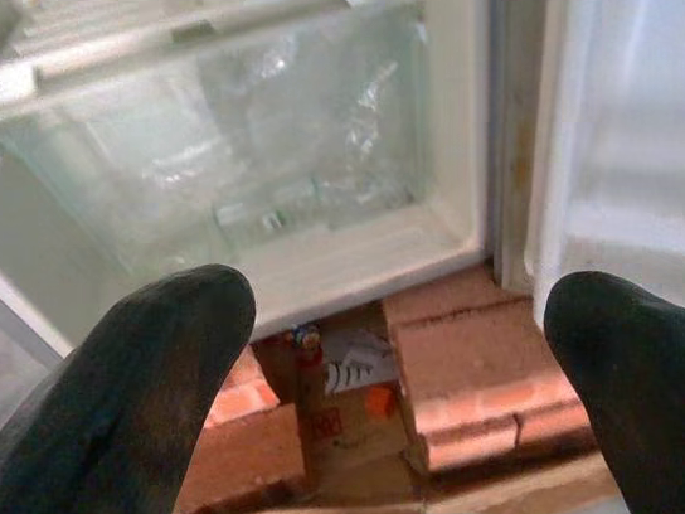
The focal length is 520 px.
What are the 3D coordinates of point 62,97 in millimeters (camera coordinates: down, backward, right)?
(-120, -395, -210)

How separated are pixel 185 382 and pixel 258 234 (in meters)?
0.472

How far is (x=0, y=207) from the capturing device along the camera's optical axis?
41.0cm

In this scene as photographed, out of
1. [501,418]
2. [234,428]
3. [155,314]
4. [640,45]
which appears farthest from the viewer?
[234,428]

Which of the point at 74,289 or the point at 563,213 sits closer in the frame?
the point at 563,213

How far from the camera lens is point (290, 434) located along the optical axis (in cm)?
58.8

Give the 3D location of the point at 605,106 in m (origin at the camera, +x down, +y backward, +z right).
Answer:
(-0.087, -0.291, 0.152)

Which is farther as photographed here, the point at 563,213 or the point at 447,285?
the point at 447,285

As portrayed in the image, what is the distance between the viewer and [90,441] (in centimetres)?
5.7

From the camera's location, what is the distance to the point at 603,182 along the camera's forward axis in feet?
0.985

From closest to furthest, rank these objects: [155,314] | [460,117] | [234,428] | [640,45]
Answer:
1. [155,314]
2. [640,45]
3. [460,117]
4. [234,428]

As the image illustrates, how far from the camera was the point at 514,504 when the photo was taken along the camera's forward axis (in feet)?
1.764

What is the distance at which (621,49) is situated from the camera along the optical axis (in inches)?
11.29

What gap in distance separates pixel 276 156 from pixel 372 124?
0.096 m

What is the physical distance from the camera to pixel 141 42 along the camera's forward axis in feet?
1.239

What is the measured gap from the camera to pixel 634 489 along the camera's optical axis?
0.077m

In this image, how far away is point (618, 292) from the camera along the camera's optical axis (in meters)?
0.082

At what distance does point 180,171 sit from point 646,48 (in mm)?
379

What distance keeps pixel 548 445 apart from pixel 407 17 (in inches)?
17.14

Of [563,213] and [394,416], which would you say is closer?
[563,213]

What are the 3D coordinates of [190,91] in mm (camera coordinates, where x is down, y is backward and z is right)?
(-136, -427, -124)

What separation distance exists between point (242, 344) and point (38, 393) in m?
0.046

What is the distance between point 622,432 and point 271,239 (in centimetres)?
48.9
